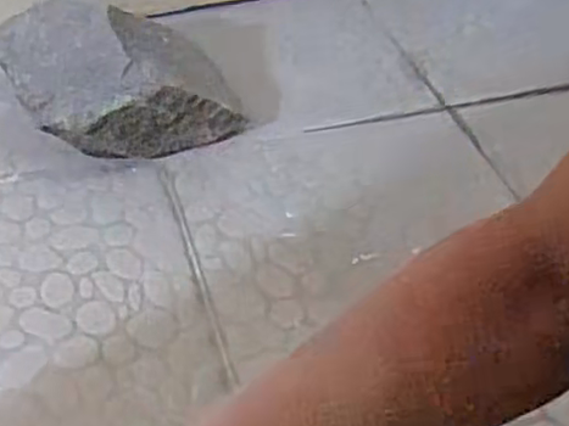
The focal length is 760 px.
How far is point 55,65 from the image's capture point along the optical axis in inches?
25.09

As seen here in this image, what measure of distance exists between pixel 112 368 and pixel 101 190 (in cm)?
19.1

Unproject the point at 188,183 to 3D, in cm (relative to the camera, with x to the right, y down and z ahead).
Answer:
(-8.9, -2.8, 69.8)

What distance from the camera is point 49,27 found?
0.649 meters

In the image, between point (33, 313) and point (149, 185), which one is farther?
point (149, 185)

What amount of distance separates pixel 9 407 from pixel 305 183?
33.0 centimetres

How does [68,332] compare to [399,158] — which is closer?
[68,332]

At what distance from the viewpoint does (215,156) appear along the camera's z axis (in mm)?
730

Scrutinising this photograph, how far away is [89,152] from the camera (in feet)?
2.275

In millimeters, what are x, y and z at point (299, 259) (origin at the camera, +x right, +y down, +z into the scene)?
(10, 39, 653)

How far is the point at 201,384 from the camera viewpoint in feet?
1.847

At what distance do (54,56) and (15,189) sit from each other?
129 mm

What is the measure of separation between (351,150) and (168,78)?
0.192 metres

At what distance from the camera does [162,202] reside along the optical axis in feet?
2.238

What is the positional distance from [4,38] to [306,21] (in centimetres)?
39.0

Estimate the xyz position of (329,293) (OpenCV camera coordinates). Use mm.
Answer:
(33, 65, 633)

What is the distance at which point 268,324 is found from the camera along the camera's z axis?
24.02 inches

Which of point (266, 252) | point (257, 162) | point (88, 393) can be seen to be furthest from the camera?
point (257, 162)

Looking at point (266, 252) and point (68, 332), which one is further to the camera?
point (266, 252)

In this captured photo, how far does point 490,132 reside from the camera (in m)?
0.776

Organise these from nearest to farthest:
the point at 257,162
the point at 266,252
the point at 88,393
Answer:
the point at 88,393
the point at 266,252
the point at 257,162

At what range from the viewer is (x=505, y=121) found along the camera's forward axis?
793 millimetres

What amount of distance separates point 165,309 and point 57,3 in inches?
11.74
